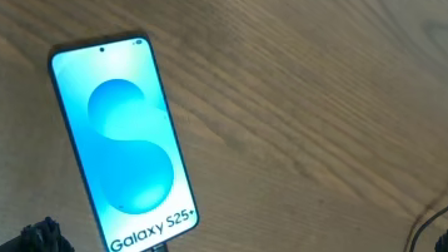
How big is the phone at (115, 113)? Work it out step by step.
Real size ≈ 15.9 cm
Edges: (95, 41), (153, 246)
Size in the image = √((153 − 95)² + (246 − 41)²) = 213 px
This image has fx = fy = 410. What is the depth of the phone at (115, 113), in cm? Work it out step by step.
Distance = focal length × real size ÷ size in the image = 410 × 15.9 ÷ 213 = 30.6 cm
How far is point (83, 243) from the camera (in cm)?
28.8
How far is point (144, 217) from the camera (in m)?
0.305
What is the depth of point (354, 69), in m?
0.457
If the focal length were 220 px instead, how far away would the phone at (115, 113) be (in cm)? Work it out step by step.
Distance = focal length × real size ÷ size in the image = 220 × 15.9 ÷ 213 = 16.4 cm
